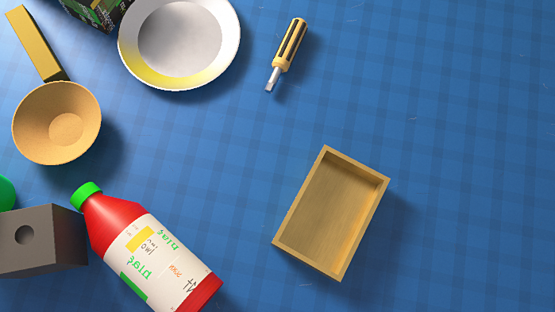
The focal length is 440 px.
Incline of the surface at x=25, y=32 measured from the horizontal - 0 degrees
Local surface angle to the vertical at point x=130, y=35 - 64 degrees
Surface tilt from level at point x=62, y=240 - 90 degrees
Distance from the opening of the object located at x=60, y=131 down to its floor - 2.6 centimeters
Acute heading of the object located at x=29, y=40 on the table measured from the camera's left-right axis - 56 degrees
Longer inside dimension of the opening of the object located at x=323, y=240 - 10.6 centimeters
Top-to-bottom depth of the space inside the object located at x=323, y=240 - 2.5 centimeters
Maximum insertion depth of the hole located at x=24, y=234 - 0.6 centimeters
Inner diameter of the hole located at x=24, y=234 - 1.7 centimeters
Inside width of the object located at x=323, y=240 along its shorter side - 6.5 centimeters
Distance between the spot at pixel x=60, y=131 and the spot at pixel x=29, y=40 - 10.9 centimeters
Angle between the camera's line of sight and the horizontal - 74 degrees
